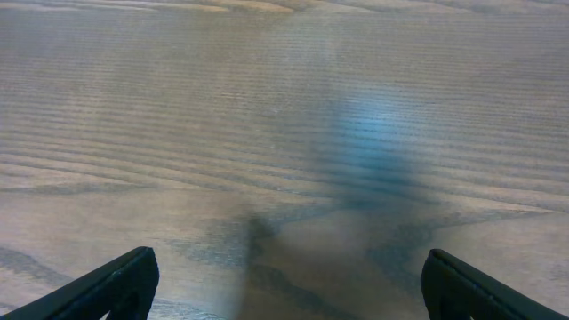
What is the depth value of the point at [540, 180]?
18.3 centimeters
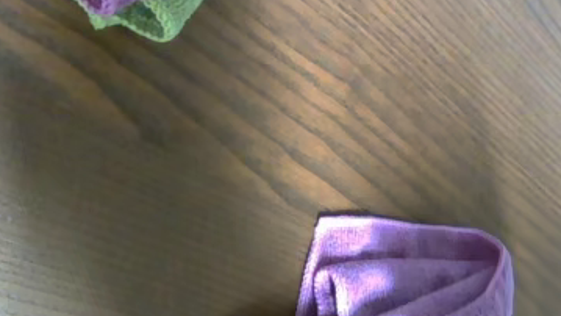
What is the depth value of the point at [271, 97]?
24.1 centimeters
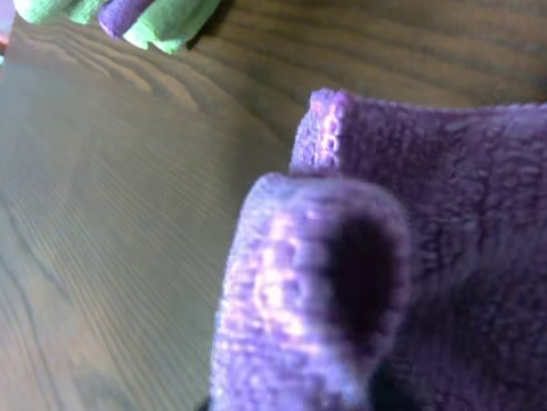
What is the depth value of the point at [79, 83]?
36.5 centimeters
